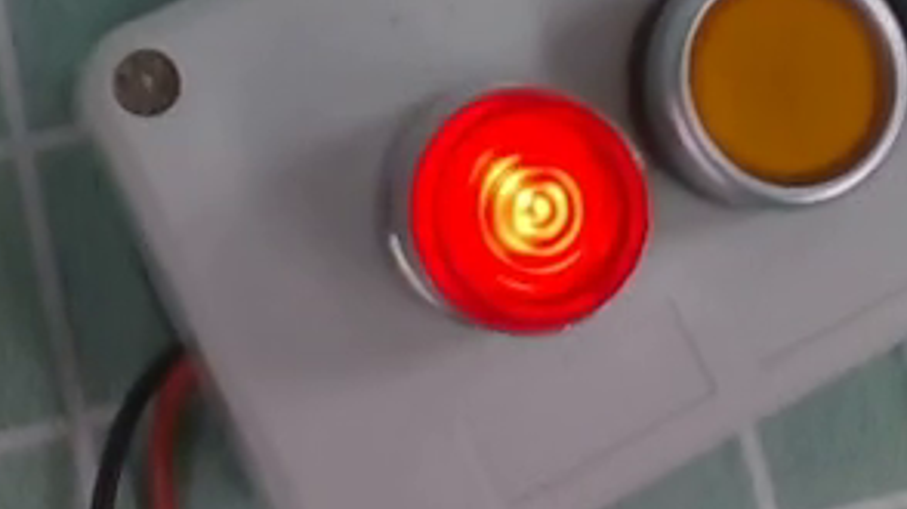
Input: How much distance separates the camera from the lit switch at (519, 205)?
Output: 18.4 centimeters
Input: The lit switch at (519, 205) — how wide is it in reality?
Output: 2.5 centimeters
